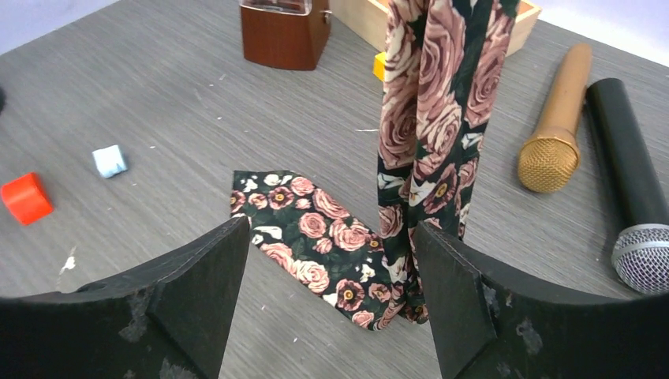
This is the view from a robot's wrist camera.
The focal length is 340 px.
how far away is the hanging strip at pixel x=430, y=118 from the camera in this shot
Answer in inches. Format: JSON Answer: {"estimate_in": 4.5}
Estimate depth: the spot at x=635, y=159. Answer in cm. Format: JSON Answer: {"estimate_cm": 29.7}
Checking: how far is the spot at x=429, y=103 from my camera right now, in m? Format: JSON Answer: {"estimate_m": 0.112}
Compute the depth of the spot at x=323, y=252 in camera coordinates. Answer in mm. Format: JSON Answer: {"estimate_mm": 284}
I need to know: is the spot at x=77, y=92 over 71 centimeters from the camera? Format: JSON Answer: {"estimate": false}
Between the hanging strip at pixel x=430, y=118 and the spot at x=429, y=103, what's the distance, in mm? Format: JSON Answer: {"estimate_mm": 6}
